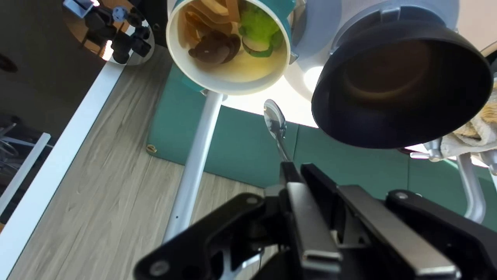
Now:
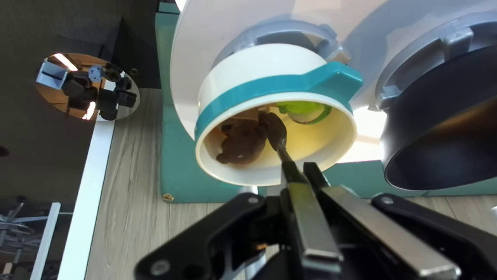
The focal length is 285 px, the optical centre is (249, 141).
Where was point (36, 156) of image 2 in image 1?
[41, 81]
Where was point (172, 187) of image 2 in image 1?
[157, 139]
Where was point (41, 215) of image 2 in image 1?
[29, 141]
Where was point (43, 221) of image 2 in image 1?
[30, 147]
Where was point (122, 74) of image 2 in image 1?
[144, 23]
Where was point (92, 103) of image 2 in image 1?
[109, 41]
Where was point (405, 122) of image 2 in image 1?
[331, 62]
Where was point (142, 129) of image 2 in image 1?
[147, 82]
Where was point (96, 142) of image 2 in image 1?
[101, 80]
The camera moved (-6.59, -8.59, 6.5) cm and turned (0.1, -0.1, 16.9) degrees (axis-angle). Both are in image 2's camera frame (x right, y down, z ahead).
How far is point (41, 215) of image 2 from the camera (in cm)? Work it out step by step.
In image 1: (29, 141)
Lens distortion: small
Without the rotation = (29, 141) rotated by (-0.1, 0.1, -16.9) degrees = (39, 205)
Shift in y = 205 - 215 = -10 px
Pixels from centre = 205 - 141 = 64 px
Depth = (focal length * move down - pixels from centre * move ahead) / shift = (285 * (-8.59) - 64 * 6.5) / (-10) = (-2448.15 - 416) / (-10) = -2864.15 / (-10) = 286.4 cm
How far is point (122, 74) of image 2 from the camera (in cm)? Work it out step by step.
In image 1: (144, 23)
Lens distortion: small
Without the rotation = (144, 23) rotated by (-0.1, 0.1, -16.9) degrees = (115, 59)
Shift in y = 59 - 74 = -15 px
Pixels from centre = 59 - 141 = -82 px
Depth = (focal length * move down - pixels from centre * move ahead) / shift = (285 * (-8.59) - (-82) * 6.5) / (-15) = (-2448.15 - (-533)) / (-15) = -1915.15 / (-15) = 127.7 cm
